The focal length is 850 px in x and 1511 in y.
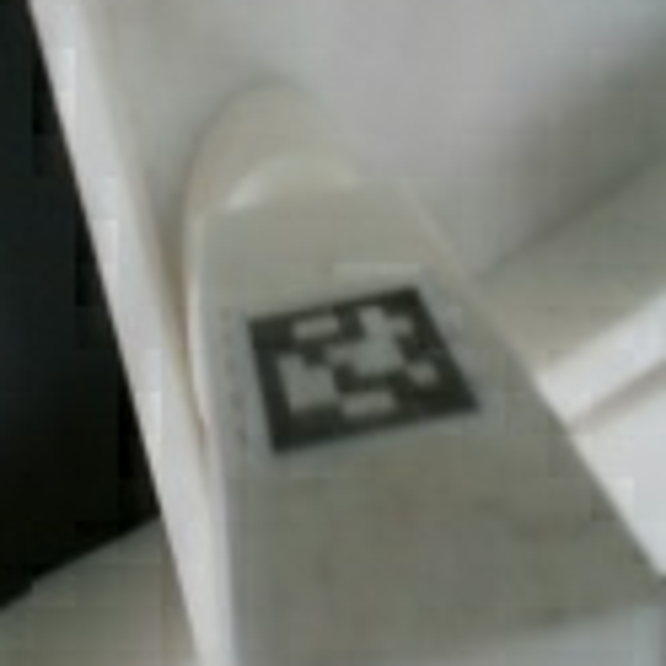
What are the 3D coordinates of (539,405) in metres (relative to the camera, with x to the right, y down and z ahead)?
(0.019, 0.004, 0.081)

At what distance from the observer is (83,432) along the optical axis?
0.159m

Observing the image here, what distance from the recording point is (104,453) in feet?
0.527

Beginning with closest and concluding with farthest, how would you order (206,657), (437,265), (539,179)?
(437,265) → (206,657) → (539,179)

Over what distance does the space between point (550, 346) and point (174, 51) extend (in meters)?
0.071

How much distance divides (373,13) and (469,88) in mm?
21

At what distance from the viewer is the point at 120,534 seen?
165mm

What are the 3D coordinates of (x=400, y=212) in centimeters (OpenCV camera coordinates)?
(0.9, -0.9, 11.5)

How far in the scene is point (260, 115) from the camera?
0.464 feet

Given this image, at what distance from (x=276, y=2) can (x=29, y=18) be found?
0.140 feet

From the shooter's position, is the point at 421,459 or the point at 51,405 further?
the point at 51,405

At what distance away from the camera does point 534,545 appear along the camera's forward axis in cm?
6.8

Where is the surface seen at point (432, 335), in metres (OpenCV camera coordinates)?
(0.010, 0.000, 0.092)

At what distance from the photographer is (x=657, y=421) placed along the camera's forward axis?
0.496 feet

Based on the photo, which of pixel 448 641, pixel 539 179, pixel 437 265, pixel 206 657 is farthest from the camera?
pixel 539 179

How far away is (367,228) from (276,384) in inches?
1.15

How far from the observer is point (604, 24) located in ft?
0.533

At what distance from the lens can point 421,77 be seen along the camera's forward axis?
6.19 inches

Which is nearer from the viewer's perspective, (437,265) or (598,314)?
(437,265)

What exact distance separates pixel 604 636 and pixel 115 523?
0.390ft

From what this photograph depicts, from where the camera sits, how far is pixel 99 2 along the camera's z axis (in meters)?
0.141

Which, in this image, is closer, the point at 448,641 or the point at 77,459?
the point at 448,641

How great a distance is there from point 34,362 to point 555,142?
101 millimetres
